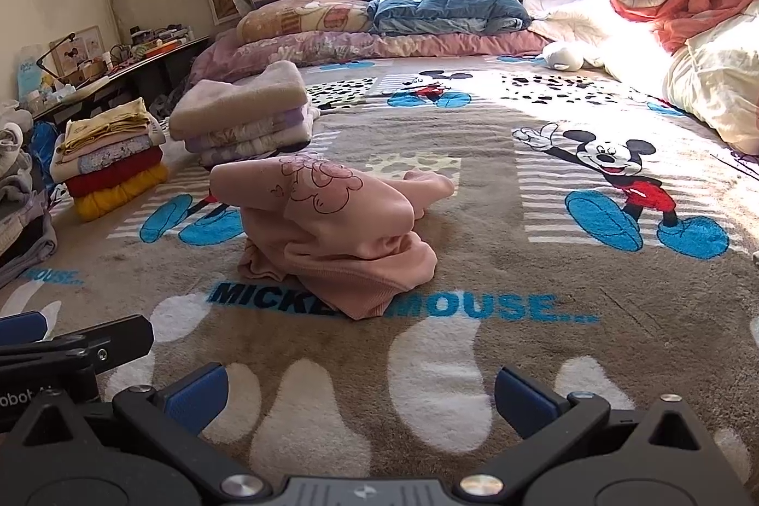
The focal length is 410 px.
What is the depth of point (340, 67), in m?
1.249
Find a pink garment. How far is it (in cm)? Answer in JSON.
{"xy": [328, 224], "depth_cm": 33.5}
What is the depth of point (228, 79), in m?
1.455
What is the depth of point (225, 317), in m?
0.375
